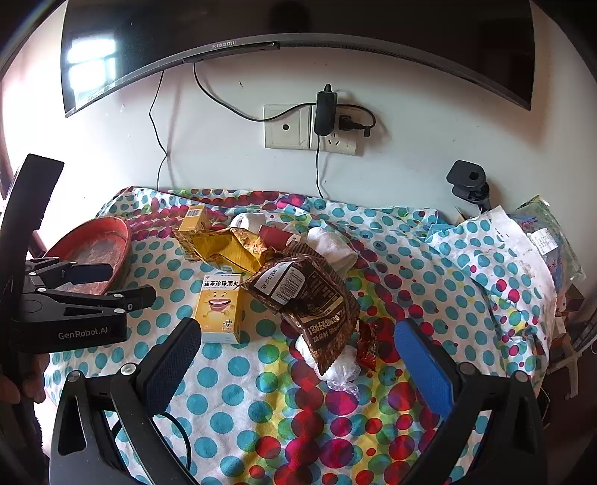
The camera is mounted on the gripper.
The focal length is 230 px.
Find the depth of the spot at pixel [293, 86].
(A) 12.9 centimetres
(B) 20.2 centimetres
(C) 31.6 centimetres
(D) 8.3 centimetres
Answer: C
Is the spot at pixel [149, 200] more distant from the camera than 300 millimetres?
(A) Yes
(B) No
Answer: A
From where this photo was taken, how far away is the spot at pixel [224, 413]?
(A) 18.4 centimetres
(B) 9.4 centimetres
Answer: A
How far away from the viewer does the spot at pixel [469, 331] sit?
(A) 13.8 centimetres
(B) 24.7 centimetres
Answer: B
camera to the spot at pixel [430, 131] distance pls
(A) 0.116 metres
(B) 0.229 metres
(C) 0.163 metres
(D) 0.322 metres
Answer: D
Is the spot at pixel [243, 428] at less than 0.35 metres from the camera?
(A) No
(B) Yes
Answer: B
